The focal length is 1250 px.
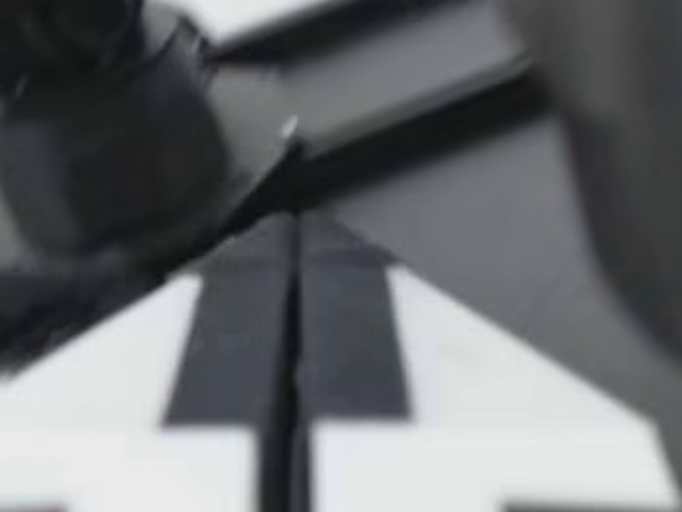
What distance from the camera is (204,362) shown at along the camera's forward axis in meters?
0.082

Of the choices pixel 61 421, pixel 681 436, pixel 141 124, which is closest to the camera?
pixel 61 421

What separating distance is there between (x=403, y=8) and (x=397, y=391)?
0.765 m

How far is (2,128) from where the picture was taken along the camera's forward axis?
0.601 m

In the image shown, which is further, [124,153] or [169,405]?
[124,153]

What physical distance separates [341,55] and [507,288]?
281 mm

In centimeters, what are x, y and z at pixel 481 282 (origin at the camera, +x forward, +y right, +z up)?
(56.6, 6.3, -1.2)

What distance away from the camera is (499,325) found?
536 millimetres

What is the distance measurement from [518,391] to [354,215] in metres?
0.561

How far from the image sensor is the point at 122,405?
0.076 meters

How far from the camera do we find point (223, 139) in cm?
66.1

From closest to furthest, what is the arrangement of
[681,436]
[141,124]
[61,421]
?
[61,421] → [681,436] → [141,124]

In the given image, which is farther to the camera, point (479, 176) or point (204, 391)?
point (479, 176)

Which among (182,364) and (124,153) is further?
(124,153)

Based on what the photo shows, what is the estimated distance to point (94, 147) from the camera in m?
0.601

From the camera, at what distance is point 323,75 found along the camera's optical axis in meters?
0.771

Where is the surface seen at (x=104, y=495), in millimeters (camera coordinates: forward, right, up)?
(66, -13, -13)

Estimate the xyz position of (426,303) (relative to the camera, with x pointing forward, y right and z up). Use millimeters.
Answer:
(91, 6, -3)

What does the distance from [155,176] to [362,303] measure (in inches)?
21.17

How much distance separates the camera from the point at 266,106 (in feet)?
2.282

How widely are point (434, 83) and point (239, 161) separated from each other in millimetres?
134

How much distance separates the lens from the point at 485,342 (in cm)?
8.5

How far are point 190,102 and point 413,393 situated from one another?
1.845 ft
